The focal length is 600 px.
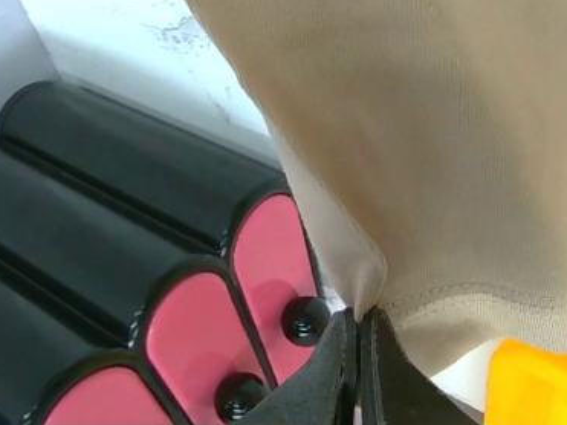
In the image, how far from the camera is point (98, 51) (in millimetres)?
374

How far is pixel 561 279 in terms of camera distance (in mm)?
165

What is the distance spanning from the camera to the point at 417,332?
164mm

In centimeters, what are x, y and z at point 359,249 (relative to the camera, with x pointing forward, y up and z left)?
(14.8, -0.9, -1.9)

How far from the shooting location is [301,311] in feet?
1.15

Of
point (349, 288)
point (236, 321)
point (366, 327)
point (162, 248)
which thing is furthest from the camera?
point (236, 321)

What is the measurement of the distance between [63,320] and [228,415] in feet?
0.33

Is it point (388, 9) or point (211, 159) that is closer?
point (388, 9)

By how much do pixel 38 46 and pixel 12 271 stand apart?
17.7 cm

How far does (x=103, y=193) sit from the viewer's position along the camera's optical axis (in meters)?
0.33

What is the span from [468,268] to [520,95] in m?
0.05

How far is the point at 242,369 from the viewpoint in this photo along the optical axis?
1.110 ft

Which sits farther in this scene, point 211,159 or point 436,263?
point 211,159

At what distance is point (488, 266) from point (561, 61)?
0.06 metres

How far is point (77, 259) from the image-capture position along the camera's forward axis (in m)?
0.29

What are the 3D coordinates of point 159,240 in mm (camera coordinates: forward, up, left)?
(292, -14, 57)

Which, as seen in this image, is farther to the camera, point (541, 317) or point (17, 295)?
point (17, 295)

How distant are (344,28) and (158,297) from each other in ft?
0.52

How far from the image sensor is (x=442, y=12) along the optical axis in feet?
0.51

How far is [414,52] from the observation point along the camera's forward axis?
157 mm

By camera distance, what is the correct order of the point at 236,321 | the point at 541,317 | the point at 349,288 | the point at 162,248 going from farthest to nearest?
the point at 236,321 > the point at 162,248 > the point at 541,317 > the point at 349,288

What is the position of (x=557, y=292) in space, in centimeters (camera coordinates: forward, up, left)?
(16.5, -2.3, -8.0)

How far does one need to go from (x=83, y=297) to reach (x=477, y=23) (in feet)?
0.68
